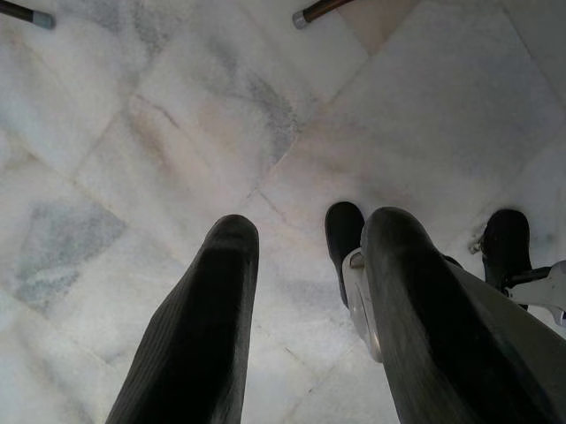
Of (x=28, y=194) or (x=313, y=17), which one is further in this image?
(x=28, y=194)

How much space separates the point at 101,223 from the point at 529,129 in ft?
2.581

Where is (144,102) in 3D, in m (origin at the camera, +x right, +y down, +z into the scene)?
(-0.255, -0.200, 0.664)

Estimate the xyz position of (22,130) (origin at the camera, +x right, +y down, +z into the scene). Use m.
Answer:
(-0.493, -0.153, 0.685)

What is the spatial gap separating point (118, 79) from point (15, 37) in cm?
20.6

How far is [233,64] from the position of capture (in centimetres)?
65.3

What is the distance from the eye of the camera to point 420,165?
0.641 meters

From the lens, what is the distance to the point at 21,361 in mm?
708

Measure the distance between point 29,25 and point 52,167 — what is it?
0.257 m

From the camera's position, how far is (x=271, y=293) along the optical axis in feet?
2.192

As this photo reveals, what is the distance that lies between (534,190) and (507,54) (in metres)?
0.241

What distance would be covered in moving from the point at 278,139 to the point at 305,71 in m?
0.128

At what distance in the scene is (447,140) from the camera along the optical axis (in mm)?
637

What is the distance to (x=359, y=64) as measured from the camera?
64.2 centimetres

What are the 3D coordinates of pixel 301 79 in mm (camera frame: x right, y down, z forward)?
(29, -234, 648)

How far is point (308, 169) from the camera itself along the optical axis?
0.653 metres

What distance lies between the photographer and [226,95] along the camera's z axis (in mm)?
656

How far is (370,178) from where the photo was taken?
0.647m

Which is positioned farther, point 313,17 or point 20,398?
point 20,398

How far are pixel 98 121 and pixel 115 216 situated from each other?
0.179 m
